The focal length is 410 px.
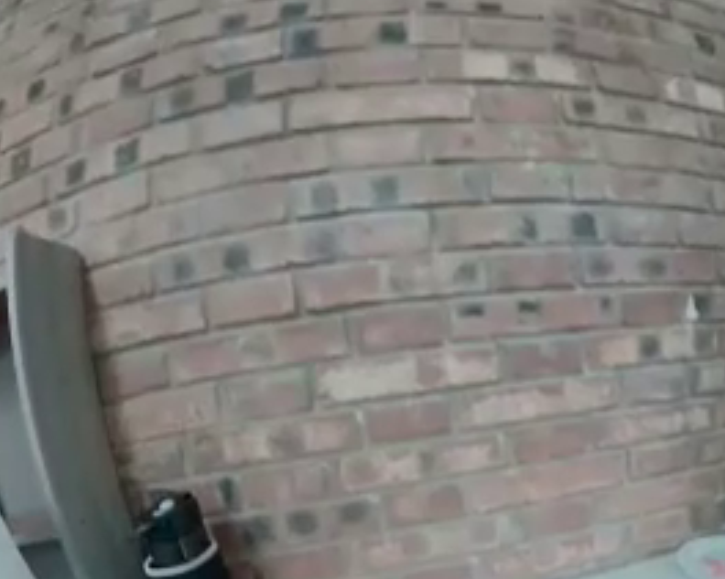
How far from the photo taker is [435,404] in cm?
51.3

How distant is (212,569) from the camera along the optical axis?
16.56 inches

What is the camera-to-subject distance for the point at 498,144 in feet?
1.827

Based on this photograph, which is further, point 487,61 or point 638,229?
point 487,61

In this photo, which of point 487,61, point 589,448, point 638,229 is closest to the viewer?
point 589,448

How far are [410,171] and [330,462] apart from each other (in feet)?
1.250

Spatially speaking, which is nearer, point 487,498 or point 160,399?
point 487,498

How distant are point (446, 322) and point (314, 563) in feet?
1.208

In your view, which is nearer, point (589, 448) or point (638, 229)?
point (589, 448)

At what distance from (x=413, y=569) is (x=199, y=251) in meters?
0.501

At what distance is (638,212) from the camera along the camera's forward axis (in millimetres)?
525

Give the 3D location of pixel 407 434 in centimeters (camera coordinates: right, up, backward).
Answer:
(5.0, -18.0, -51.0)

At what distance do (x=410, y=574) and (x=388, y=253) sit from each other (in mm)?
427

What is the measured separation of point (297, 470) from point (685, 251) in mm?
630

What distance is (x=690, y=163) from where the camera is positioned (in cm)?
53.0

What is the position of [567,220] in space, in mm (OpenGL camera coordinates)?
(262, 106, -533)

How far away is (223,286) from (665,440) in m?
0.647

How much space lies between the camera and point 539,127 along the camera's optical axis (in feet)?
1.827

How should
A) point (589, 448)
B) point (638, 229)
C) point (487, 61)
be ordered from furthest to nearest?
point (487, 61) → point (638, 229) → point (589, 448)

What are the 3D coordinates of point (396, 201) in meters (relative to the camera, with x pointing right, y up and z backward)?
(0.040, 0.110, -0.557)

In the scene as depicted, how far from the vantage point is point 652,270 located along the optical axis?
509 mm

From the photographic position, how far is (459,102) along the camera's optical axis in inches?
22.53

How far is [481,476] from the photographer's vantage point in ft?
1.608
